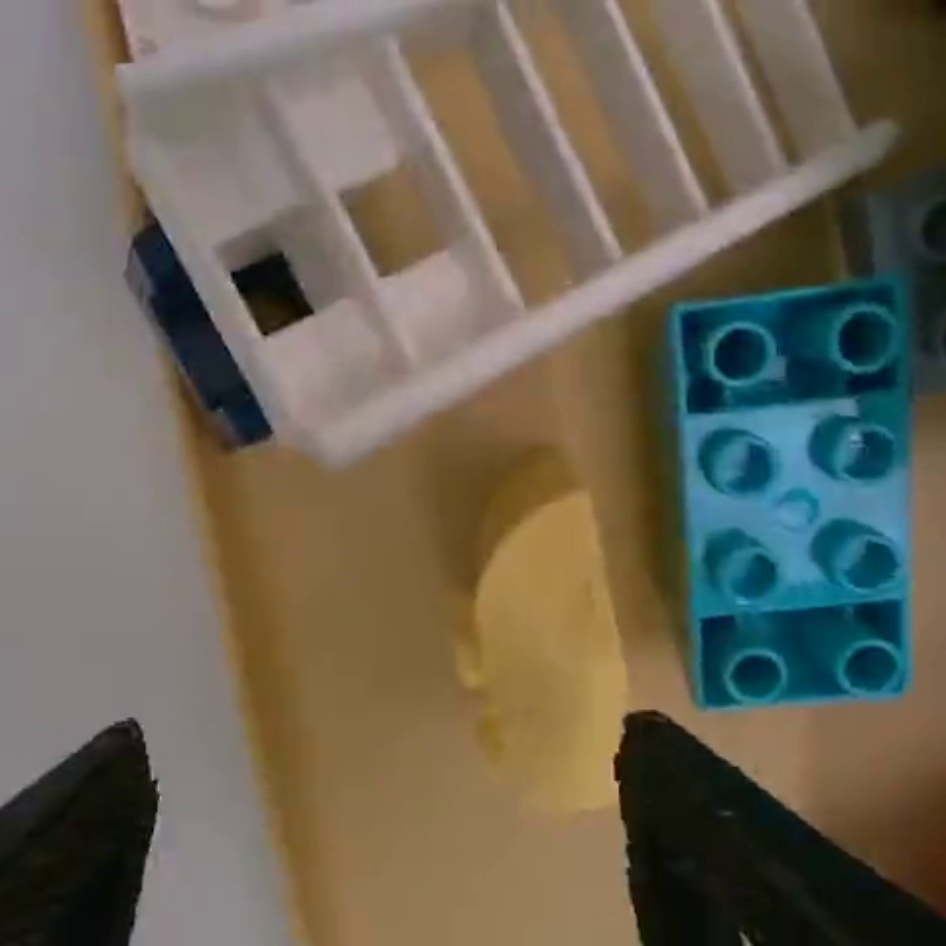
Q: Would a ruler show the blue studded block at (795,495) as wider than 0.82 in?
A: yes
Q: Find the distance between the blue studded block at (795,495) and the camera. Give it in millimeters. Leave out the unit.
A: 119
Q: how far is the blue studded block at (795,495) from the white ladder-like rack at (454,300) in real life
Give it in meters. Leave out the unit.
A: 0.066
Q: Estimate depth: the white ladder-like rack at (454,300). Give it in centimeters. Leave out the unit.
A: 9.3
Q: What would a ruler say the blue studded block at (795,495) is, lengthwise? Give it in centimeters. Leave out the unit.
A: 6.5
